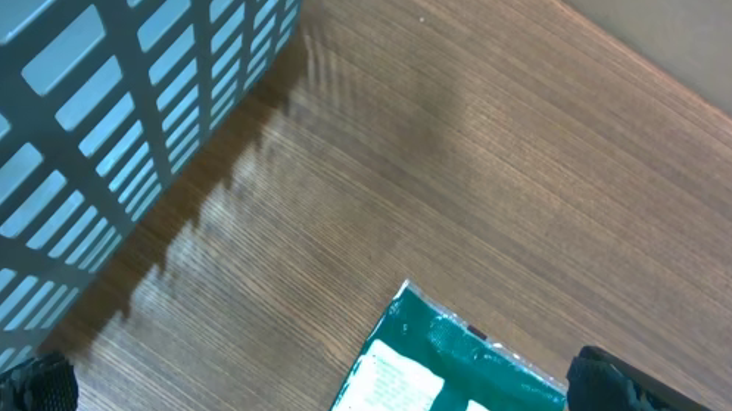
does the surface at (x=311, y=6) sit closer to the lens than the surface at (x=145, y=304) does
No.
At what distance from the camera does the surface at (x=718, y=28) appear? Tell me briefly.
About 408 mm from the camera.
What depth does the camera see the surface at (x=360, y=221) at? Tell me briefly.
Close to 350 mm.
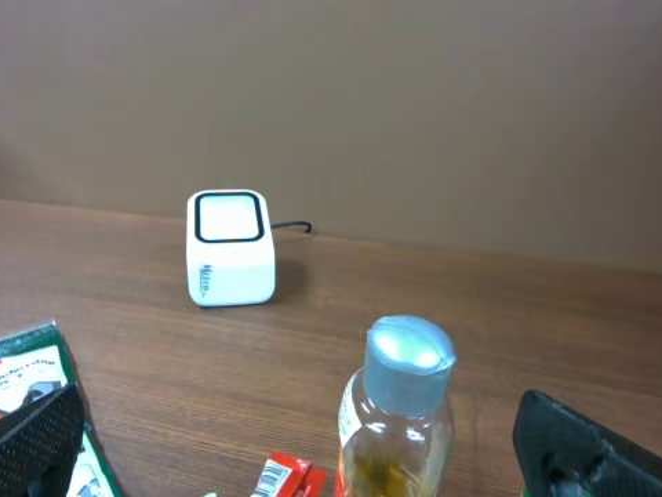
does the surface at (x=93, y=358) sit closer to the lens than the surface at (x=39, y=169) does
Yes.
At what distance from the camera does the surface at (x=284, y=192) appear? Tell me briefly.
About 628 mm from the camera.
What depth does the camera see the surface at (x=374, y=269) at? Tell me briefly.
Close to 558 mm.
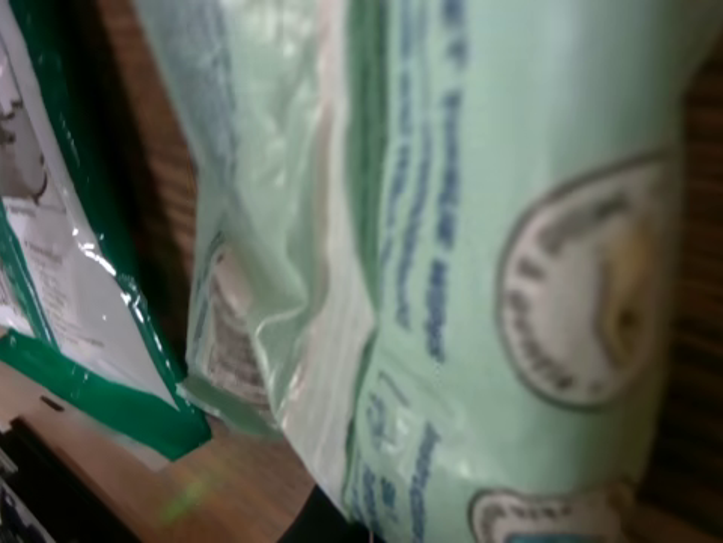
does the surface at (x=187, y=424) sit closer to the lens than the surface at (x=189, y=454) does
Yes.
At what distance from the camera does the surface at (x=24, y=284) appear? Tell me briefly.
About 159 mm from the camera.
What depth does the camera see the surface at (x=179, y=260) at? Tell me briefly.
Close to 117 mm.
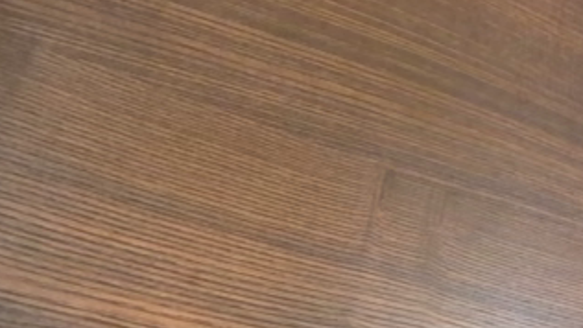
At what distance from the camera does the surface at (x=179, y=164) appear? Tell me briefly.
About 255 mm from the camera.
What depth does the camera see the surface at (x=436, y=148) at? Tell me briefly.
Close to 306 mm.
